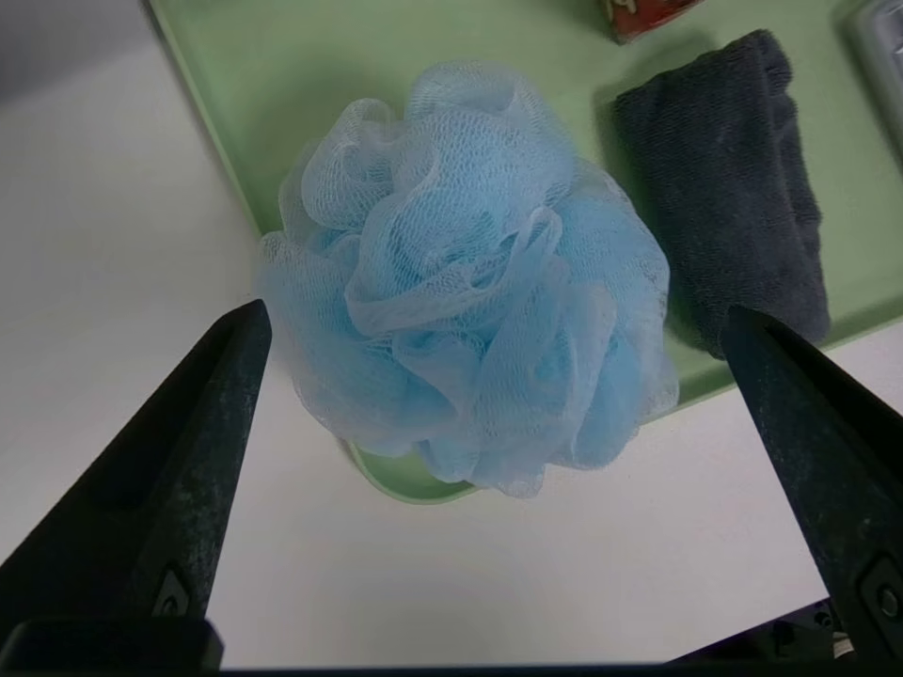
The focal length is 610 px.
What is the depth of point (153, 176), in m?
0.251
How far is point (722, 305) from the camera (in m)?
0.243
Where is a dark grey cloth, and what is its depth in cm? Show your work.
Pixel: (704, 120)
Opposite edges: (653, 213), (807, 182)
Apparent span = sqrt((807 - 653)^2 + (213 - 182)^2) = 157 px
Actual span ≈ 5.9 cm
Depth = focal length * actual span / apparent span = 610 * 5.9 / 157 = 22.9 cm
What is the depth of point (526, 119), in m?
0.145
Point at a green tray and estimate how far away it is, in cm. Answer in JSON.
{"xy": [278, 57], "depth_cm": 24.4}
